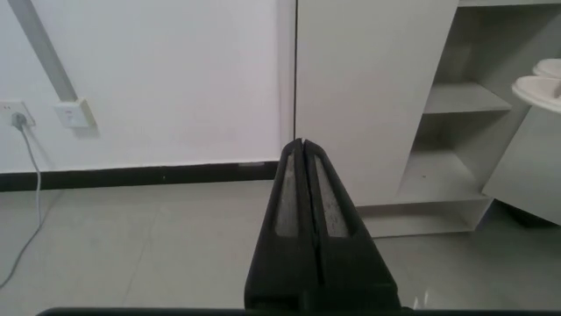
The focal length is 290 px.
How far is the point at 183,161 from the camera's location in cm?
79.5

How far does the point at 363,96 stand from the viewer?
1.502 ft

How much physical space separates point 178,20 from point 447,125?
2.318 ft

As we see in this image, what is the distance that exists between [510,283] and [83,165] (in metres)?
1.095

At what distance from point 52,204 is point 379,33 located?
902 mm

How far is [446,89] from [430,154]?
0.184m

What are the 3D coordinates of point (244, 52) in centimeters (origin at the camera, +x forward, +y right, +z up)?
(64.1, -7.6, 24.2)

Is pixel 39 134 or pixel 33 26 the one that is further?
pixel 39 134

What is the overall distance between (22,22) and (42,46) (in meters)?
0.049

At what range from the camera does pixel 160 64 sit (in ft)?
2.114

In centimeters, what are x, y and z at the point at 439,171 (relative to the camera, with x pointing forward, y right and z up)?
(69.3, 39.3, -2.7)

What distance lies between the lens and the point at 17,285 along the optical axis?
2.034 ft

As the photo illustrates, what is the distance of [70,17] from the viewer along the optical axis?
1.908 feet

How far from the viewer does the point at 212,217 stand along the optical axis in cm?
74.1

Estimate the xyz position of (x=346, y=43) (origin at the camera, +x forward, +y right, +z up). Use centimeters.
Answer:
(40.4, 9.6, 16.6)

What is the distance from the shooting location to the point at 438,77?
680 millimetres

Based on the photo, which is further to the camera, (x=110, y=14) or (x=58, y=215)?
(x=58, y=215)

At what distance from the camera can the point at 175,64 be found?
64.7 cm

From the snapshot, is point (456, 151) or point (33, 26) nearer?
point (33, 26)

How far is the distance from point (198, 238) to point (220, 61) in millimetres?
424

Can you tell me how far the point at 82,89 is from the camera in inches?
26.15
